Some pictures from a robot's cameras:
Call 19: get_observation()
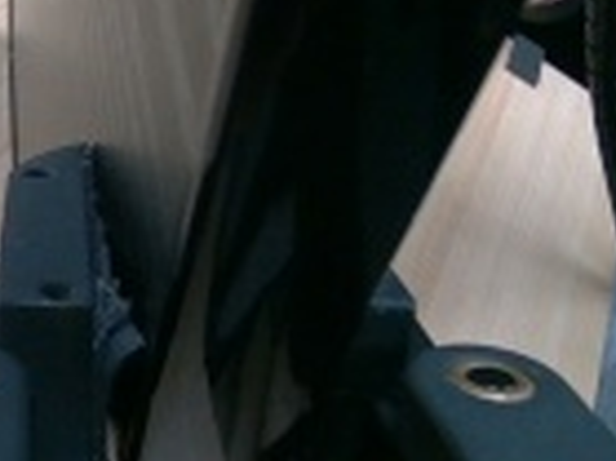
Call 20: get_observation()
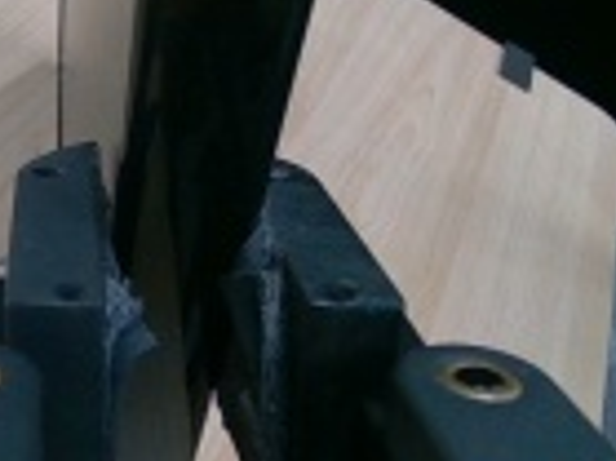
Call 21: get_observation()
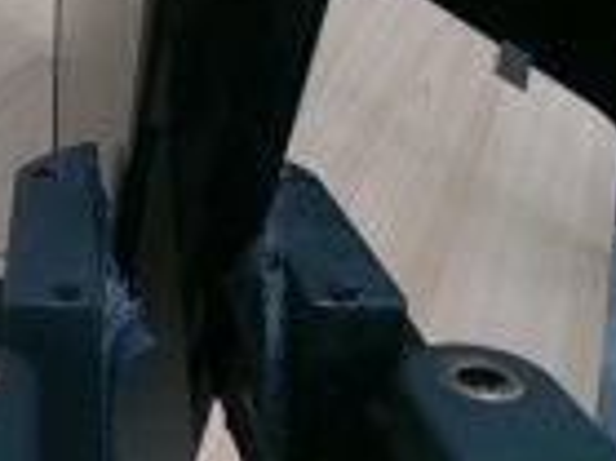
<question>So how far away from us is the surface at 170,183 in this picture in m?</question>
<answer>It's 0.083 m away.</answer>
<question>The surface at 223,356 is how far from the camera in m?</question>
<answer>0.092 m.</answer>
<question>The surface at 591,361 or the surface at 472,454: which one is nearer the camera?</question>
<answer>the surface at 472,454</answer>
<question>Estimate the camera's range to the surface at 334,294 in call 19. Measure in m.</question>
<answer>0.074 m, roughly.</answer>
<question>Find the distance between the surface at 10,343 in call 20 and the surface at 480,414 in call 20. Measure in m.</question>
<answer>Estimated: 0.037 m.</answer>
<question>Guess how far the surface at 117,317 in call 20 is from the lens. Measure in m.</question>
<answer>0.088 m or so.</answer>
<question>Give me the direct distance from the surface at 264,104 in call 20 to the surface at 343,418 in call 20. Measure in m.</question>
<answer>The distance is about 0.027 m.</answer>
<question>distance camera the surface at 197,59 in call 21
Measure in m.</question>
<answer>Its depth is about 0.077 m.</answer>
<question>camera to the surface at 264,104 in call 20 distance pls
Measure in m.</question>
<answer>Looks like 0.081 m.</answer>
